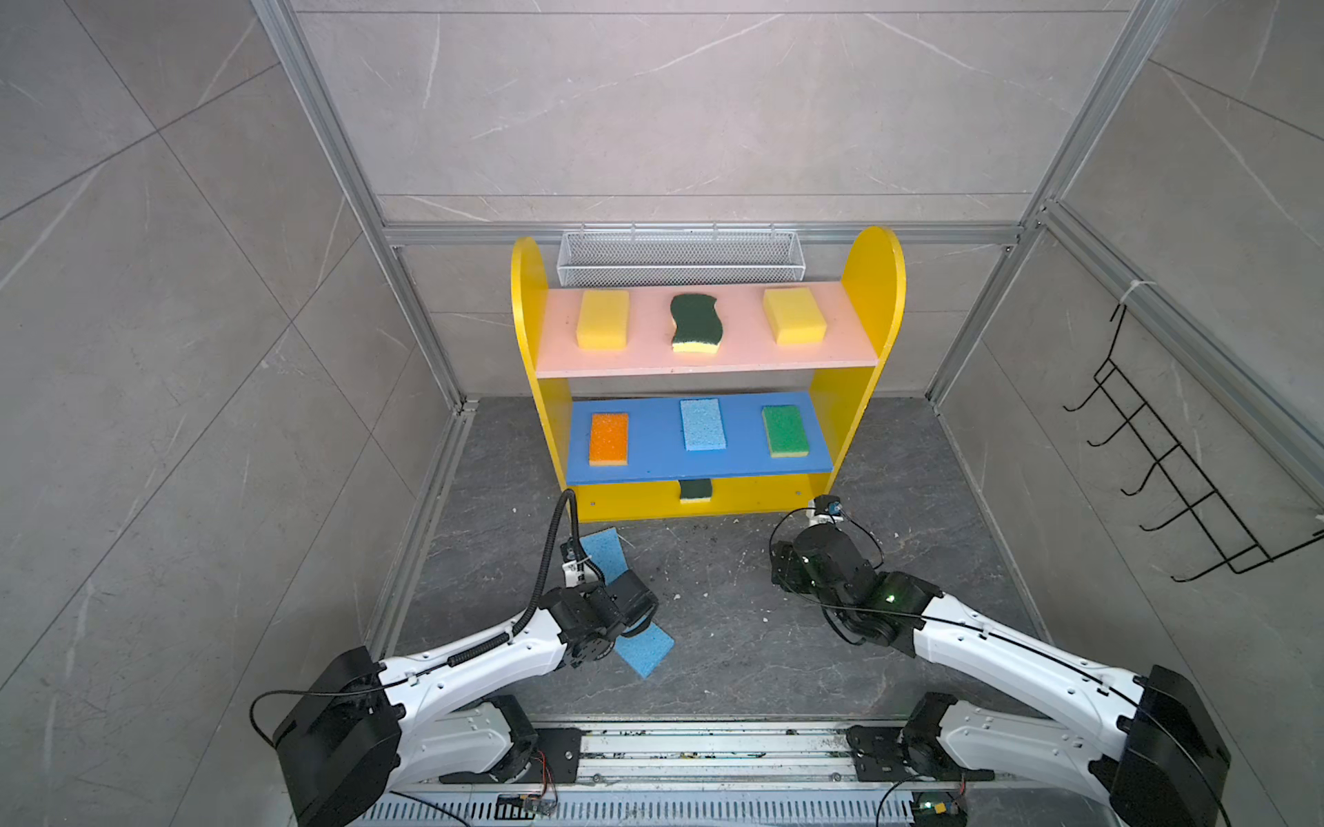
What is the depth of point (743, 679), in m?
0.823
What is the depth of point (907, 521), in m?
1.019
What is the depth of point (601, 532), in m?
0.974
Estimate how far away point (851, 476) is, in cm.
108.4
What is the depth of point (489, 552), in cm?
97.0
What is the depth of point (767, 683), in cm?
82.2
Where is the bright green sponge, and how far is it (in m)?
(786, 435), 0.944 m
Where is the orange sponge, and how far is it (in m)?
(609, 433), 0.947 m
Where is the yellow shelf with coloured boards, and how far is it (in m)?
(698, 399), 1.007 m
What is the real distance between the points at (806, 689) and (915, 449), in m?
0.600
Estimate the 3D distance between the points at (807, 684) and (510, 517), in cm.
63.2
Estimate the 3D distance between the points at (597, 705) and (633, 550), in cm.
27.3
